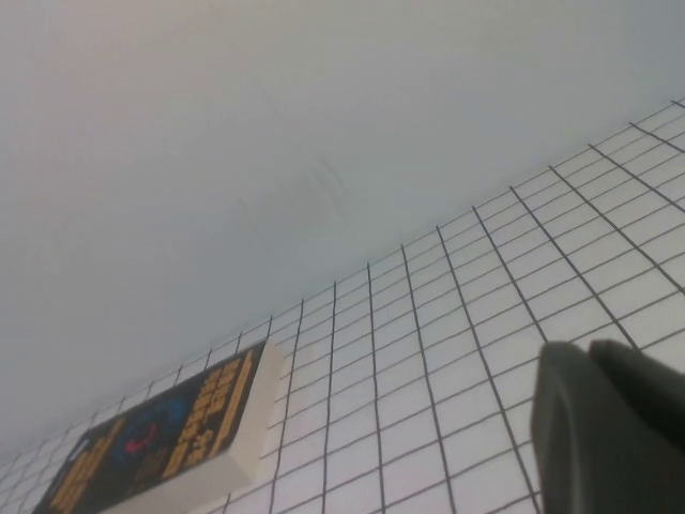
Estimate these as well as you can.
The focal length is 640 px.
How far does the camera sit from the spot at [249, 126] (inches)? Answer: 29.5 inches
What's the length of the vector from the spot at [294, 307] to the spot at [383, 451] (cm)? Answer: 36.9 centimetres
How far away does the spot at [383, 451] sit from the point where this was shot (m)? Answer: 0.490 metres
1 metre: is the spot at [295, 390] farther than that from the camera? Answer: no
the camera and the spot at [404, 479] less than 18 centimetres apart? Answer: no
